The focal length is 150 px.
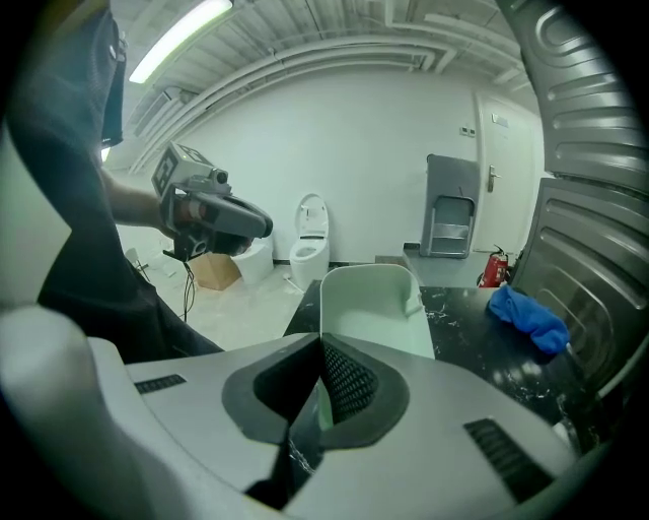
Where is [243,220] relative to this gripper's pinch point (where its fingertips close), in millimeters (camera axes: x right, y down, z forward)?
(-87, -96, 56)

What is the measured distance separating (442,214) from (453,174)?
17.96 inches

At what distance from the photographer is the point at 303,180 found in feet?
5.67

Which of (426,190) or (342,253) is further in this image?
(342,253)

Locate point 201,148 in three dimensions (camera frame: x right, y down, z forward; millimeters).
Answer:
(-2019, -1790, 1770)

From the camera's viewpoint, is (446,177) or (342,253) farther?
(342,253)

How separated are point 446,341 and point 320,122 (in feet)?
6.88

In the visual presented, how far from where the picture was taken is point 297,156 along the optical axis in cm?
162.7

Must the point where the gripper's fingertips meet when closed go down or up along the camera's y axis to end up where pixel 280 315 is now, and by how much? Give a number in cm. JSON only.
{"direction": "down", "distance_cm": 49.9}

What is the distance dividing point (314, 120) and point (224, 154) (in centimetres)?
140.4

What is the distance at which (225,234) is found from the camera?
7.76 inches

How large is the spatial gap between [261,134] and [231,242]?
218.7cm

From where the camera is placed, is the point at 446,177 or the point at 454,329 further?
the point at 446,177

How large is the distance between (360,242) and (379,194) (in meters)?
0.62

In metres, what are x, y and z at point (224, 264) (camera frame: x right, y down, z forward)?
(-1.320, 0.087, 1.808)

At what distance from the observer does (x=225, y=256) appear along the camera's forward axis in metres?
1.81

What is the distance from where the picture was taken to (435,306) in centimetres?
21.6

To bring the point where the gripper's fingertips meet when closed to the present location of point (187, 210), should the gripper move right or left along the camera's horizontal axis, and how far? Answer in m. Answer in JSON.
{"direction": "left", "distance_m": 0.178}

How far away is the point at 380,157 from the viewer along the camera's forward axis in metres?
1.45

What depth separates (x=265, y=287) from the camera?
179.9cm

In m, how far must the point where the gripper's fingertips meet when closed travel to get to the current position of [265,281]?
1.99

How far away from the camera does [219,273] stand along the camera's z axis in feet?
5.73

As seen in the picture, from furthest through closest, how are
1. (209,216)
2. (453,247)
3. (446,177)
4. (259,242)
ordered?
(259,242) > (453,247) > (446,177) > (209,216)

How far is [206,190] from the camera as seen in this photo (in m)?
0.17

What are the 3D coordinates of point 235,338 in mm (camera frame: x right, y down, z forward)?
(-779, 708, 1140)

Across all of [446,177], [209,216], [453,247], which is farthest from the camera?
[453,247]

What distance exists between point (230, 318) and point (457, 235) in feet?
8.67
